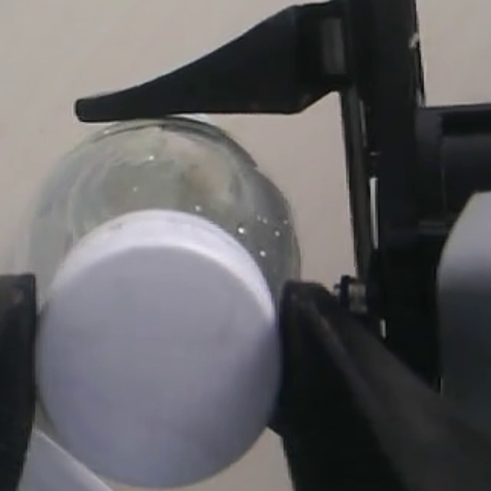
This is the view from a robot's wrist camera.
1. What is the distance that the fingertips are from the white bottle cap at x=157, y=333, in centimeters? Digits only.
1.8
